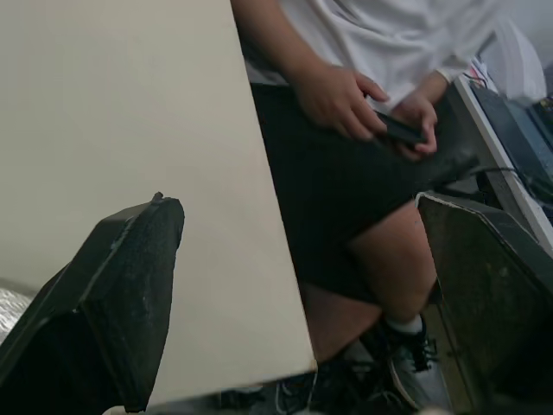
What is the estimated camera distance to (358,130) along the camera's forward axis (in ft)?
1.600

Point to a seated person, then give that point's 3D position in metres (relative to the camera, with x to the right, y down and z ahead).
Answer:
(346,69), at (0.101, -0.200, 0.481)

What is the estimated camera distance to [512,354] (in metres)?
0.062

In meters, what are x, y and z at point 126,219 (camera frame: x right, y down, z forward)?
(-0.032, 0.002, 0.074)

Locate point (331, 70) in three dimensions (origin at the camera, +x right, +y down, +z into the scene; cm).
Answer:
(8.0, -19.8, 48.0)

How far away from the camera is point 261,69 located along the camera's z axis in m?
0.543

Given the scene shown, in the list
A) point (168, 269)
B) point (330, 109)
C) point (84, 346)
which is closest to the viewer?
point (84, 346)

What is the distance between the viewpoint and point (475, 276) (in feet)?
0.238

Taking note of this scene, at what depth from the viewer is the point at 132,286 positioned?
65 millimetres

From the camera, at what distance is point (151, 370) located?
74 millimetres

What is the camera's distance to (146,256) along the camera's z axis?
0.072 meters

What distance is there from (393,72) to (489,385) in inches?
25.05

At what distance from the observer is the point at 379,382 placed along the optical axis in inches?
34.09

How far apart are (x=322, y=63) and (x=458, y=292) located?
46.7 centimetres

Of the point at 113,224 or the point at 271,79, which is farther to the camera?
the point at 271,79

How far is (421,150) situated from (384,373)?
61.8cm

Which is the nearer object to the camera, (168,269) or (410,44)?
(168,269)
